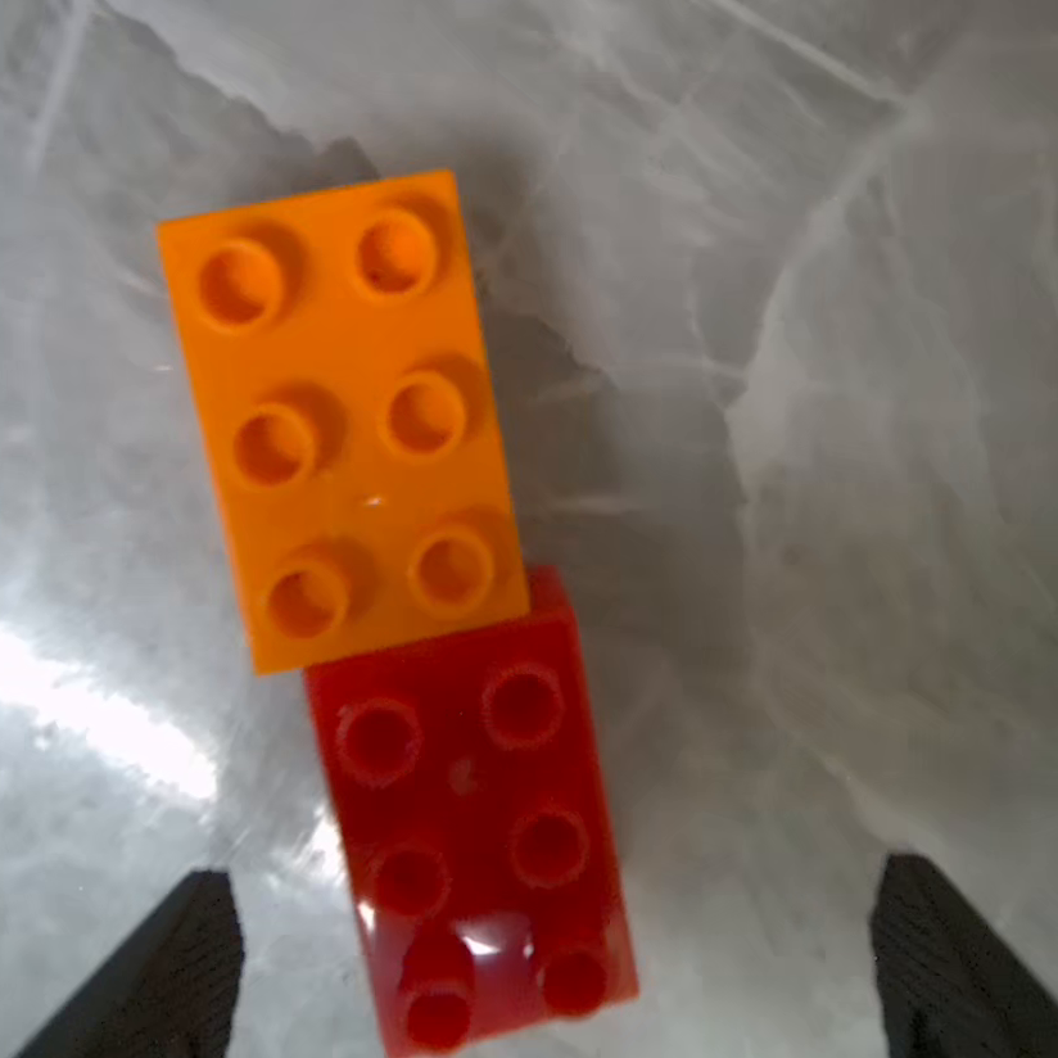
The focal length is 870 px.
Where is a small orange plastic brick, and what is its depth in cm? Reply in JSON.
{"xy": [320, 289], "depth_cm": 9.3}
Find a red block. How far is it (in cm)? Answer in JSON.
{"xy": [456, 738], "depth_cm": 10.1}
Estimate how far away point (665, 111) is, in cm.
11.3
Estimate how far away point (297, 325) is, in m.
0.093
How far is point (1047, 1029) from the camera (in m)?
0.071
